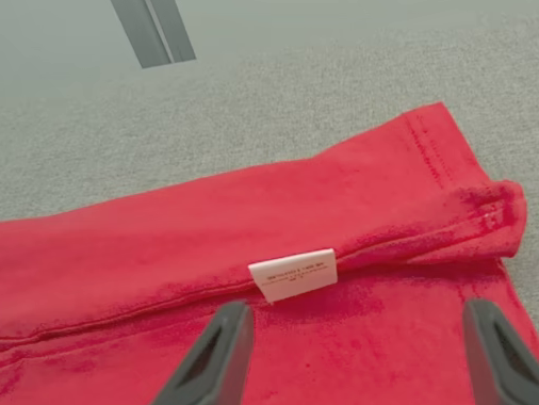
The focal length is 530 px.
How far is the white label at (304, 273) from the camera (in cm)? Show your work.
True size ≈ 2.6 cm
Edge pixels: (257, 284), (335, 267)
Size in pixels = sqrt((335 - 257)^2 + (284 - 267)^2) = 80 px
Depth = focal length * true size / size in pixels = 530 * 2.6 / 80 = 17.2 cm
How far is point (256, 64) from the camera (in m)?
0.364
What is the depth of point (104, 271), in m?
0.204
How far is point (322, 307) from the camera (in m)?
0.189
